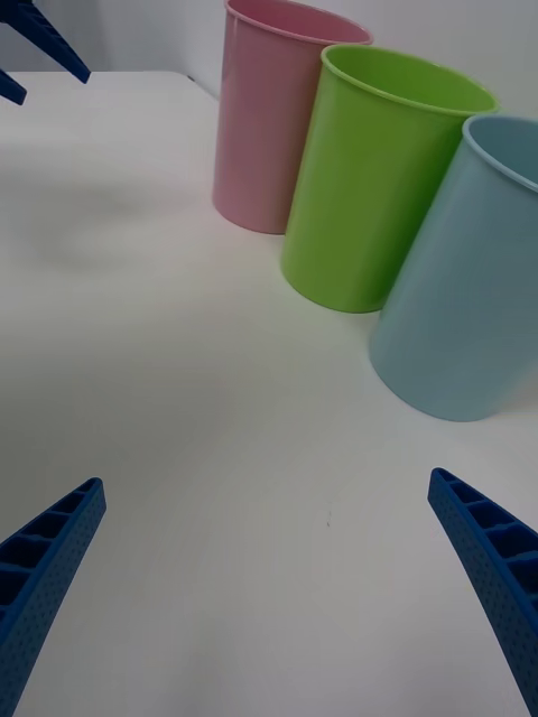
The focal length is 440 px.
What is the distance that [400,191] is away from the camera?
384mm

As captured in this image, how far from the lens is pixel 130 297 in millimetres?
446

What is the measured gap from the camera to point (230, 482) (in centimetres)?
33.5

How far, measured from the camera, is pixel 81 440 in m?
0.333

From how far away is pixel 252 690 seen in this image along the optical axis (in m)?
0.250

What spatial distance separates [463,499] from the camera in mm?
141

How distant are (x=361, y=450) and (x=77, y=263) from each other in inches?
13.55

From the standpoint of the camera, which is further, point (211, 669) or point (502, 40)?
point (502, 40)

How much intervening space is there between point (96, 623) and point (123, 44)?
1228mm

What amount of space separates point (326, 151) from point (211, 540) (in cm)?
34.5

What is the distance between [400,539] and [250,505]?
115 mm

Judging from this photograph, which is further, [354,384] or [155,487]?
[354,384]

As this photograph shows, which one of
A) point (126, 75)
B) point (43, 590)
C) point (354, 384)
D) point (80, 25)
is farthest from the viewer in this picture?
point (80, 25)

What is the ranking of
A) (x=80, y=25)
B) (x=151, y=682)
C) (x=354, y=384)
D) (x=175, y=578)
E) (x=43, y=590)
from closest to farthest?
1. (x=43, y=590)
2. (x=151, y=682)
3. (x=175, y=578)
4. (x=354, y=384)
5. (x=80, y=25)

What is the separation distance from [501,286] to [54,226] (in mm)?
460

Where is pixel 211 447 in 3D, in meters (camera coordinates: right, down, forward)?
(-0.042, 0.068, 0.351)

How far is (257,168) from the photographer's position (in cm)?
51.9

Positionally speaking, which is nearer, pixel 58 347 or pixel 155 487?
pixel 155 487

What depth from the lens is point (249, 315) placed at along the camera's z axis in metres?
0.463

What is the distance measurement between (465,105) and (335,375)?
290 millimetres

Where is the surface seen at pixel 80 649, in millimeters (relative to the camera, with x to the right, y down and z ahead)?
(-106, 165, 249)

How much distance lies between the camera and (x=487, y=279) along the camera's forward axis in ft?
1.035

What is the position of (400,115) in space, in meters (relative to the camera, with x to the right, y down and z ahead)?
(0.108, -0.194, 0.344)
